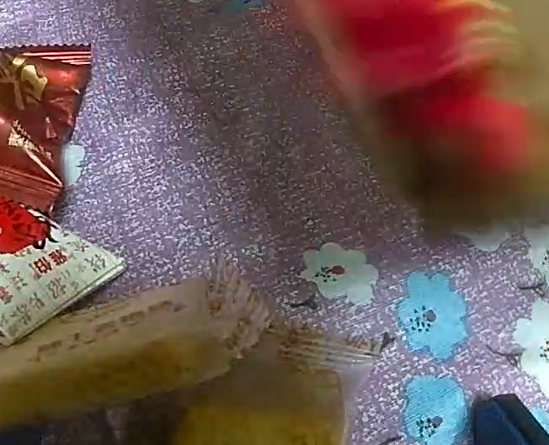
(1) Estimate, in the real 3D scene, the distance from point <131, 242> to point <69, 214>. No need to be exact.
Solution: 0.02 m.
(2) closer to camera: point <39, 434> or point <332, 246>?
Solution: Point <39, 434>.
(3) Check if point <69, 214> is closer to camera than point <301, 131>. Reply YES or NO.
Solution: YES.
